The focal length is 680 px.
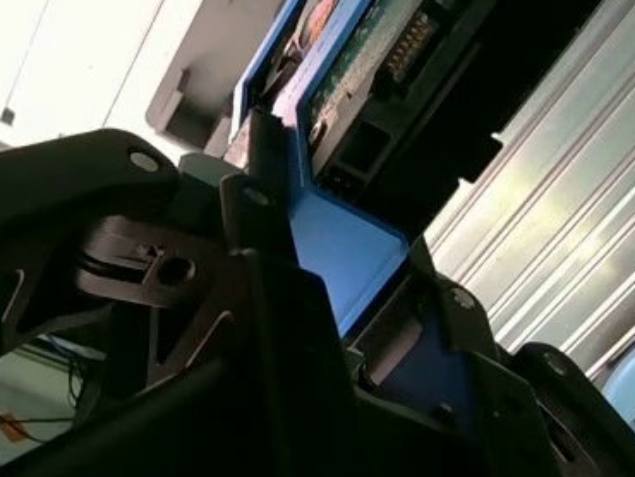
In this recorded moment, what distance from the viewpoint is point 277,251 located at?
104 millimetres

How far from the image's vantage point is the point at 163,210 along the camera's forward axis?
108 mm

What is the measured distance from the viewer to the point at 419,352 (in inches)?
4.74

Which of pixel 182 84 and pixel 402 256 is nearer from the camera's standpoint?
pixel 402 256

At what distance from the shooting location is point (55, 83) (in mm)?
443

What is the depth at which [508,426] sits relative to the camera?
9.3 centimetres

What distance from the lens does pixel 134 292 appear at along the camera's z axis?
0.110 metres

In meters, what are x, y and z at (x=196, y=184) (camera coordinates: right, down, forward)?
(-0.021, -0.009, 0.114)

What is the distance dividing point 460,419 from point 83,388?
1443 millimetres

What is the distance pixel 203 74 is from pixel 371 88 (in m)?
0.331

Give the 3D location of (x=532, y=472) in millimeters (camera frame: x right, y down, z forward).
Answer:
(27, 30, 87)

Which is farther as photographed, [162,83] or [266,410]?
[162,83]

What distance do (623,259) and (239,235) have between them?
0.510 metres

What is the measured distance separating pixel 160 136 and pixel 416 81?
1.204 feet

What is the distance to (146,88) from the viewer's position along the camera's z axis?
1.473 ft

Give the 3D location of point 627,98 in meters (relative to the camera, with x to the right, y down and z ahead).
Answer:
(0.211, -0.096, 0.476)

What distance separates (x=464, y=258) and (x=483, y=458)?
459 millimetres

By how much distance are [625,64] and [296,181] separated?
40.5 cm

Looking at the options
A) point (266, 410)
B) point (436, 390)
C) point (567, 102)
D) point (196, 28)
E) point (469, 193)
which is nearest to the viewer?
point (266, 410)

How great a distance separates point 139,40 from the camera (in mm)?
432

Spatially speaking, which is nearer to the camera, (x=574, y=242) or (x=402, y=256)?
(x=402, y=256)

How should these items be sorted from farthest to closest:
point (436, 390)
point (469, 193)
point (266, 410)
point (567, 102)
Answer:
point (469, 193) → point (567, 102) → point (436, 390) → point (266, 410)

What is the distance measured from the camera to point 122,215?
0.334 feet
